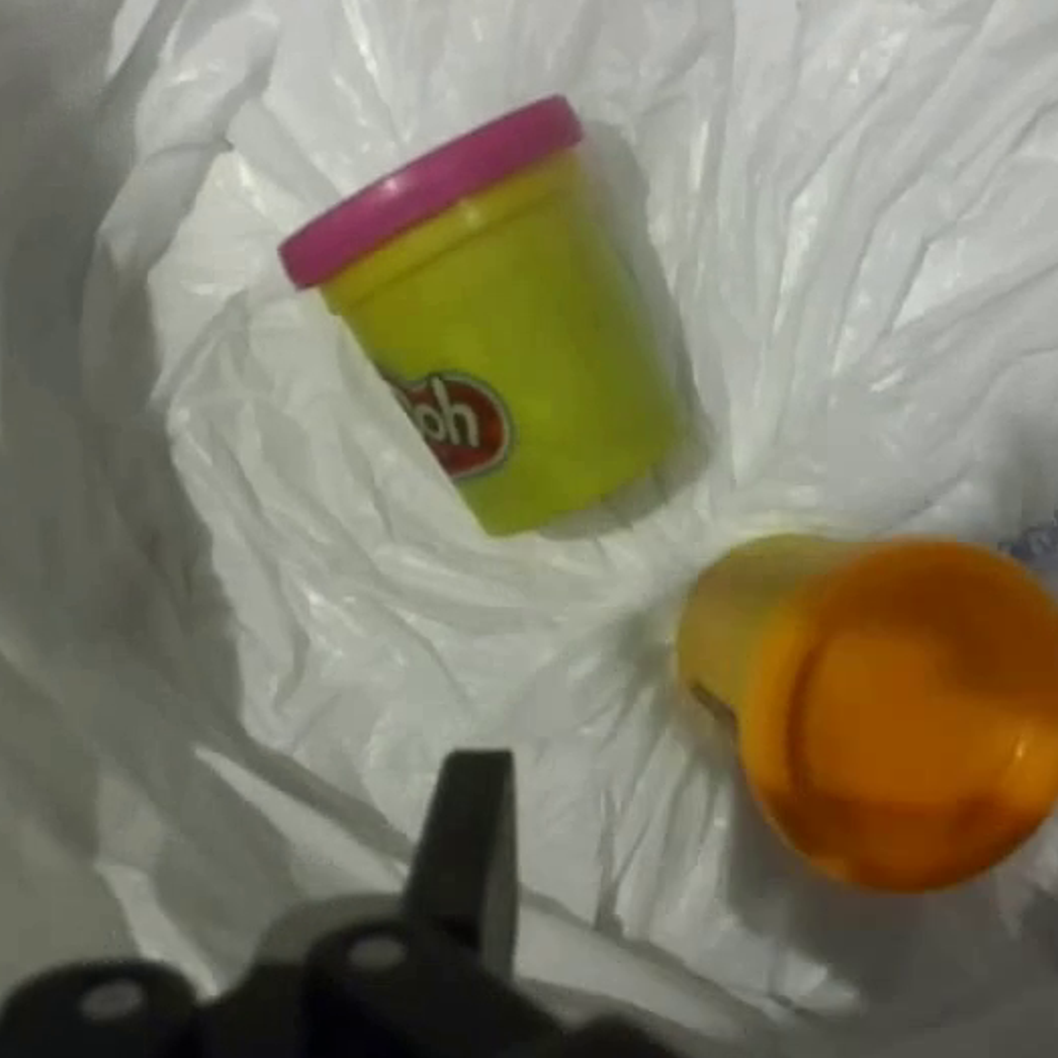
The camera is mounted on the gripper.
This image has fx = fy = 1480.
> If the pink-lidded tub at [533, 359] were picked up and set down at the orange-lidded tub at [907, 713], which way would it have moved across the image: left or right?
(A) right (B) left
(A)
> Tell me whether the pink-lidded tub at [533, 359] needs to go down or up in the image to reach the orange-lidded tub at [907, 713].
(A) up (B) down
(B)
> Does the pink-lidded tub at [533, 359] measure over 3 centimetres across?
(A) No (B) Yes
(B)
